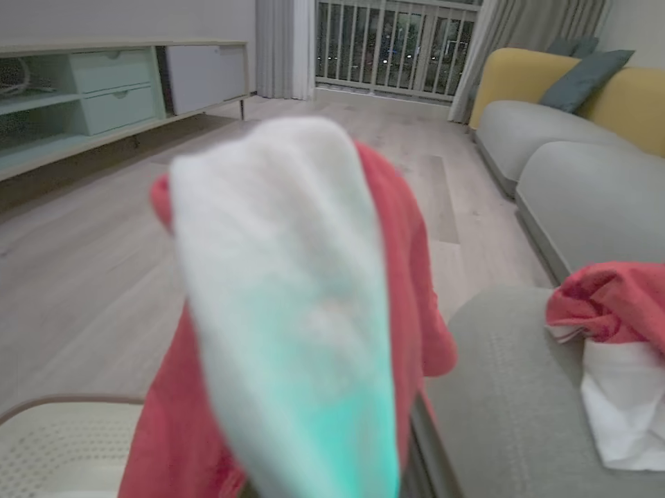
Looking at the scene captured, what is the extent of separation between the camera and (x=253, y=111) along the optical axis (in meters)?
3.13

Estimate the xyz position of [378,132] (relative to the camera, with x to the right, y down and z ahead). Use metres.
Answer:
(0.387, -0.971, 2.875)

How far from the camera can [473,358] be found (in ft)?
1.29

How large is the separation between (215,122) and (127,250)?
1.77 m

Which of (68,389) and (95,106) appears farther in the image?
(95,106)

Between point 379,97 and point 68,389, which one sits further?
point 379,97

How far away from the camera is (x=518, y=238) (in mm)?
1387

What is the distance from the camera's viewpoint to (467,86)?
360.4cm

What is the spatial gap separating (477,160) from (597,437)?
95.78 inches

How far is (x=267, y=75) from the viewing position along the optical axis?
12.239ft

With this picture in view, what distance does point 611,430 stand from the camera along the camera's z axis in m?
0.26

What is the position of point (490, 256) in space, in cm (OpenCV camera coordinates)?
(58.1, 2.9, 124.9)

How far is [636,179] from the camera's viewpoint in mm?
931

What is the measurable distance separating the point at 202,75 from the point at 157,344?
5.965ft

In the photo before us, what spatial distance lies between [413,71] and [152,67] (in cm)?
317.0

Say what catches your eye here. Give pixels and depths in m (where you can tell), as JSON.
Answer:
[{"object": "low cabinet", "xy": [46, 103], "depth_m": 1.220}, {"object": "white panel", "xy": [280, 290]}]

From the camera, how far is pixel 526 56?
249.5cm

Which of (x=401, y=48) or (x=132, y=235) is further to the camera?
(x=401, y=48)
